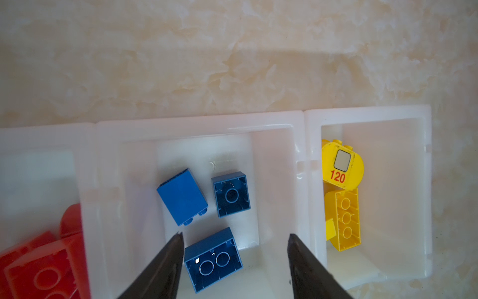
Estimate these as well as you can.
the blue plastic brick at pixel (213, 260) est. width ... 0.05 m
